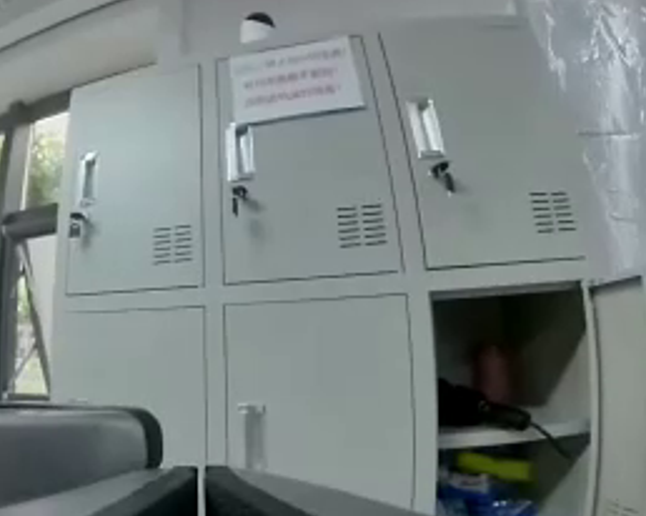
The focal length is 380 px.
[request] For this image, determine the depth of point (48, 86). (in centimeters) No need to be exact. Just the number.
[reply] 139
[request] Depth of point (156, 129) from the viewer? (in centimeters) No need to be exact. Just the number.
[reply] 61
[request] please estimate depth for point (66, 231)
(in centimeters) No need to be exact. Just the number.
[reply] 57
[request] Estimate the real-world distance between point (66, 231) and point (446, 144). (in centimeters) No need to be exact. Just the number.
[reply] 66
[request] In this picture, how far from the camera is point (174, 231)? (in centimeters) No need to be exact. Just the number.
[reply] 57
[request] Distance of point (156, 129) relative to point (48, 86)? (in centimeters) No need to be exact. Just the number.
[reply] 137
